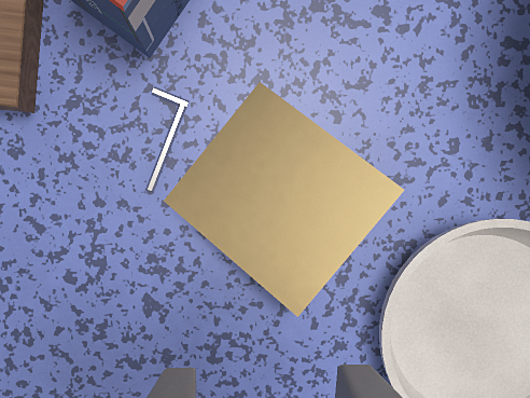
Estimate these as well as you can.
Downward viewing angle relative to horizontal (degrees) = 84 degrees
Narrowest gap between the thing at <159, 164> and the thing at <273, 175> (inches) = 0.2 in
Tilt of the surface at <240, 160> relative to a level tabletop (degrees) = 20 degrees
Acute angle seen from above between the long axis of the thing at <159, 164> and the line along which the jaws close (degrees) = 68 degrees
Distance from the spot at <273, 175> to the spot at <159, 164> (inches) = 1.7 in
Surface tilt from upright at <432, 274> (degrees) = 90 degrees
